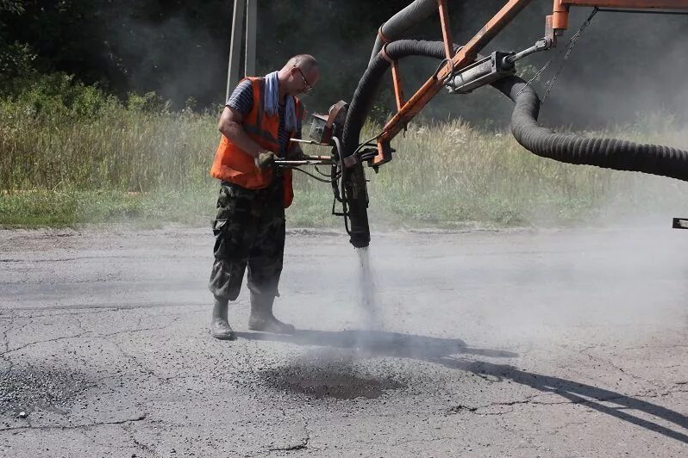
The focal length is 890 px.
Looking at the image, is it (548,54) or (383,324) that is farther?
(548,54)

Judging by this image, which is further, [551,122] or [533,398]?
[551,122]

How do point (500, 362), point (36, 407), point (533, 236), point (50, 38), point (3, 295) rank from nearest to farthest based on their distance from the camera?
point (36, 407)
point (500, 362)
point (3, 295)
point (533, 236)
point (50, 38)

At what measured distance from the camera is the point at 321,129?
5.20 metres

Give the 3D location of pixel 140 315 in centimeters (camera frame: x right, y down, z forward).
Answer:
(-129, 55, 564)

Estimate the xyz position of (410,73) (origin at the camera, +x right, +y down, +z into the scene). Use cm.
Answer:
(185, -430, 2467)

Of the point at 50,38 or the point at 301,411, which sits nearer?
the point at 301,411

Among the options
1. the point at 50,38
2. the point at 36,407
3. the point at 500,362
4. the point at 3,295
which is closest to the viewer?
the point at 36,407

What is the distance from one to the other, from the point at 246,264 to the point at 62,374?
1341 mm

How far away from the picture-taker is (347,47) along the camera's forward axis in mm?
25029

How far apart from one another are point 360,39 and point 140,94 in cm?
653

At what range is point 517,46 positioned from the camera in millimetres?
25263

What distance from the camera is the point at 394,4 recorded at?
84.1 ft

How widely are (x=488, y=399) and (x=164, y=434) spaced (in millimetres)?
1595

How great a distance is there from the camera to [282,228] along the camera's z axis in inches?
216

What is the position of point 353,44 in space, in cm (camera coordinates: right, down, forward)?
(28, -520, 2506)

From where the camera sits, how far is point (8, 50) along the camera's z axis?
67.2 ft

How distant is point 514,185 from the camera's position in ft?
36.9

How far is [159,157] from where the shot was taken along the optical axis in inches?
439

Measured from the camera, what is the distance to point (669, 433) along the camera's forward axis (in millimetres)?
4040

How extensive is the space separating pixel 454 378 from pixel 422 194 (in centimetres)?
628

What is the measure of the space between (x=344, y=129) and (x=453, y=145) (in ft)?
24.0

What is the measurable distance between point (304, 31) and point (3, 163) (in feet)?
49.6
